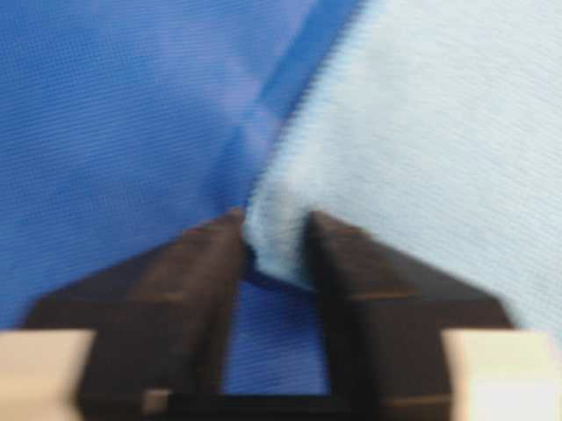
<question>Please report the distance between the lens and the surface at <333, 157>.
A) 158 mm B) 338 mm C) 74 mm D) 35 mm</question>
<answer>A</answer>
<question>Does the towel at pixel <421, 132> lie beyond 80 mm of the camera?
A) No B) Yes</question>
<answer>B</answer>
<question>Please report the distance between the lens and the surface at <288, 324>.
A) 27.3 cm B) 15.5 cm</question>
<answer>B</answer>
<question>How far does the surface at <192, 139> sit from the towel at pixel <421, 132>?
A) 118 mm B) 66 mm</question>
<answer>B</answer>
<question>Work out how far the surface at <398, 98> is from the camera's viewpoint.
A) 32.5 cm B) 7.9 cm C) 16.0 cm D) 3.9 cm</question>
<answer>C</answer>
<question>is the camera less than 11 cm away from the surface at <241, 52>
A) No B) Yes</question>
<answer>A</answer>
